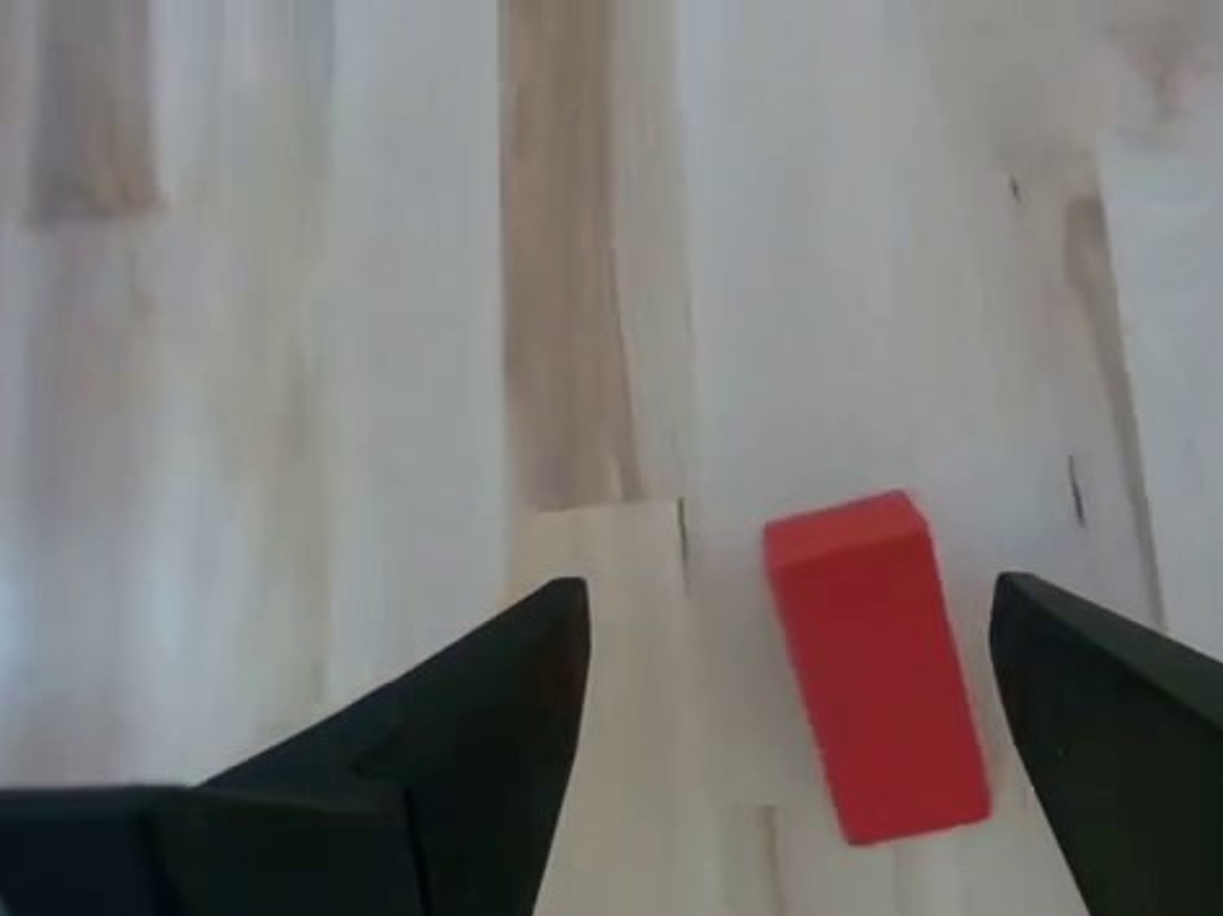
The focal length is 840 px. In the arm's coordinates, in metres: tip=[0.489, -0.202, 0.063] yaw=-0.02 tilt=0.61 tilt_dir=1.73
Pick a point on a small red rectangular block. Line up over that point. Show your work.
Small red rectangular block: pixel (877, 666)
Where the gripper would land: (800, 629)
Gap right in the image: about 0.013 m
Gap up in the image: about -0.006 m
Image right, in the arm's axes = (cos(yaw), sin(yaw)) = (cos(-0.02), sin(-0.02)) = (1.000, -0.020)
Image up, in the arm's axes = (-sin(yaw), cos(yaw)) = (0.020, 1.000)
Move = gap right * image right + gap up * image up = 0.013 * (1.000, -0.020) + (-0.006) * (0.020, 1.000) = (0.013, -0.006) m
Goal = tip + move = (0.489, -0.202) + (0.013, -0.006) = (0.502, -0.208) m
Distance to move = sqrt(0.013^2 + (-0.006)^2) = 0.014 m
Lined up to begin with (within 0.02 m)? 0.014 < 0.02, so yes
